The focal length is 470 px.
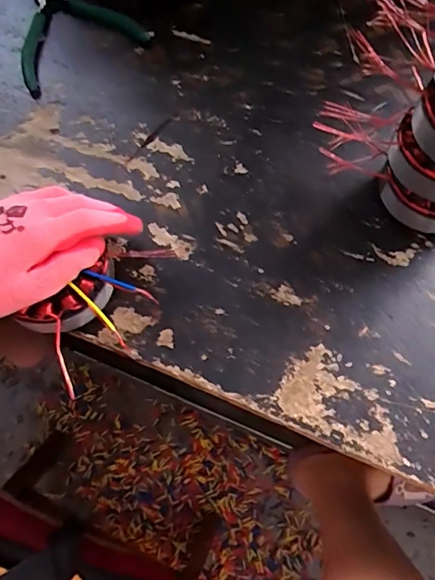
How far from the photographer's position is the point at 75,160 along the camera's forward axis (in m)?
0.435

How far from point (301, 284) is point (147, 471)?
62.3 cm

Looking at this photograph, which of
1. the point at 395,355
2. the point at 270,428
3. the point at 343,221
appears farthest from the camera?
the point at 270,428

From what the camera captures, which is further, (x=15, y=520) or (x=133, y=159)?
(x=15, y=520)

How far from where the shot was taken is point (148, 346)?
0.366 meters

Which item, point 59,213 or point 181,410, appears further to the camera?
point 181,410

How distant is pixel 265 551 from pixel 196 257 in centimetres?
64.6

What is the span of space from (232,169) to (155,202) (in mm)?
79

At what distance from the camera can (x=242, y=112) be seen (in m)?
0.444

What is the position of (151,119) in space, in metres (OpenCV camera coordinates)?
(-0.065, -0.170, 0.454)

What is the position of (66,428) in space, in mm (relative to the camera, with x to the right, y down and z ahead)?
(-289, 264, 897)

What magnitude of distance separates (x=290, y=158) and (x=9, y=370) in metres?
0.764

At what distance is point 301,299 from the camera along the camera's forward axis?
380 mm

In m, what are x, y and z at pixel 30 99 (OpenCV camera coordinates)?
(-0.190, -0.194, 0.465)

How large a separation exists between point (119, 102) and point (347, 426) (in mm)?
371

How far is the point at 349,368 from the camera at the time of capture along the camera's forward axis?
0.361 m

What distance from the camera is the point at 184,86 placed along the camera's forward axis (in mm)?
466

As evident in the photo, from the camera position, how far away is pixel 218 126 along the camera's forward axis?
444 millimetres

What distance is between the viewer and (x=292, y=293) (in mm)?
382

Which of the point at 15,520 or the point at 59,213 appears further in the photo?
the point at 15,520

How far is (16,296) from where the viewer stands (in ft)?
1.032

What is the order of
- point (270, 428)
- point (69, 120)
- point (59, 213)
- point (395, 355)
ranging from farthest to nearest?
point (270, 428), point (69, 120), point (395, 355), point (59, 213)

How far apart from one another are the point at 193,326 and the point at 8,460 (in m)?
0.689
